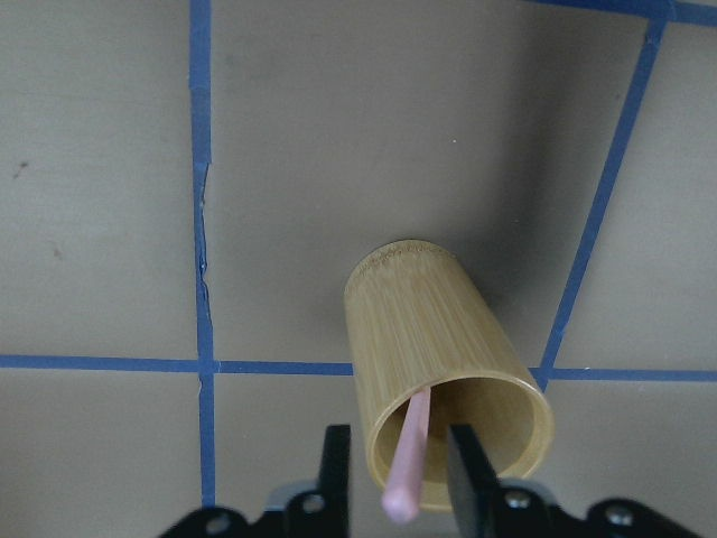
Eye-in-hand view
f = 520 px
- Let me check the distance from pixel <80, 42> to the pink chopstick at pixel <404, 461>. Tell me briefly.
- The distance is about 24.5 centimeters.
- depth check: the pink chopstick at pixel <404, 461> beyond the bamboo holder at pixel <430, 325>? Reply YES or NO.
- NO.
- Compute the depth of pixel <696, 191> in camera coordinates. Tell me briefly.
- Somewhere near 32.1 centimeters.
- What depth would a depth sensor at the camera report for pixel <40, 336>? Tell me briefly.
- Roughly 32.1 centimeters from the viewpoint.
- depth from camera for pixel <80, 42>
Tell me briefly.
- Approximately 25.1 centimeters.
